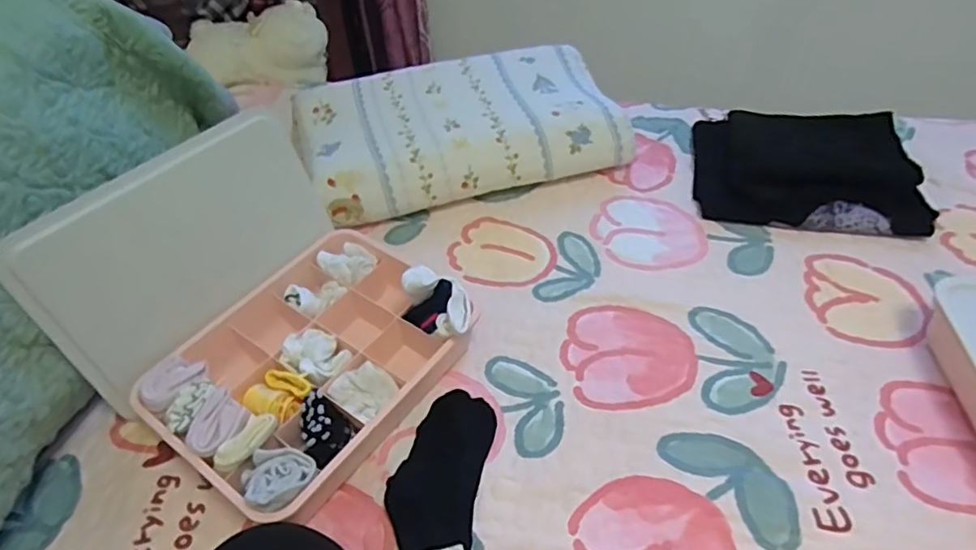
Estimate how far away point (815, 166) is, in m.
0.805
